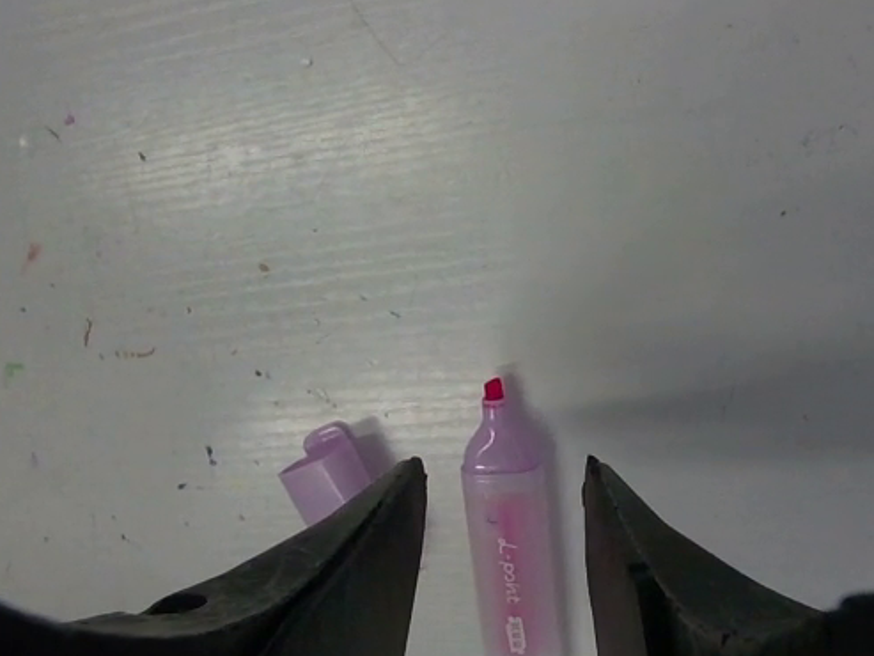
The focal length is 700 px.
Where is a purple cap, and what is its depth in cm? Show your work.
Position in the image: (321, 481)
Edge pixels: (287, 492), (357, 453)
Span in pixels = √((357 - 287)² + (492 - 453)²) = 80 px
True span ≈ 2.3 cm
Depth = focal length · true span / span in pixels = 700 · 2.3 / 80 = 20.1 cm
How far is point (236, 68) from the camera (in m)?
0.184
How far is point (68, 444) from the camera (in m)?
0.223
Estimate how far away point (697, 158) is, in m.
0.176
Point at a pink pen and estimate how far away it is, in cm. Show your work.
Position in the image: (502, 472)
Edge pixels: (470, 547), (547, 537)
Span in pixels = √((547 - 470)² + (547 - 537)²) = 78 px
True span ≈ 2.4 cm
Depth = focal length · true span / span in pixels = 700 · 2.4 / 78 = 21.5 cm
